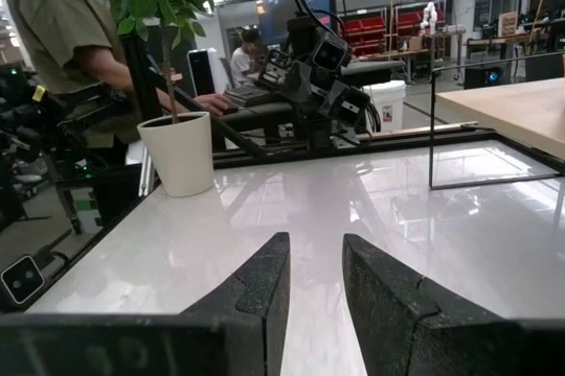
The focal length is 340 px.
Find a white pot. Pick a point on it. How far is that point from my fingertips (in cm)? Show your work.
Where the fingertips would meet: pixel (317, 247), depth ≈ 10.9 cm
White pot: pixel (178, 142), depth ≈ 61.6 cm
Ahead = object depth - fingertip depth = 61.6 - 10.9 = 50.7 cm
Right of the fingertips ≈ -20.5 cm
Down from the fingertips ≈ -10.5 cm
Straight-line distance = sqrt(ahead^2 + right^2 + down^2) = sqrt(50.7^2 + (-20.5)^2 + (-10.5)^2) = 55.7 cm
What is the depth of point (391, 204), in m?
0.517
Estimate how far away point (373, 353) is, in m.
0.078
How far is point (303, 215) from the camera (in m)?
0.518
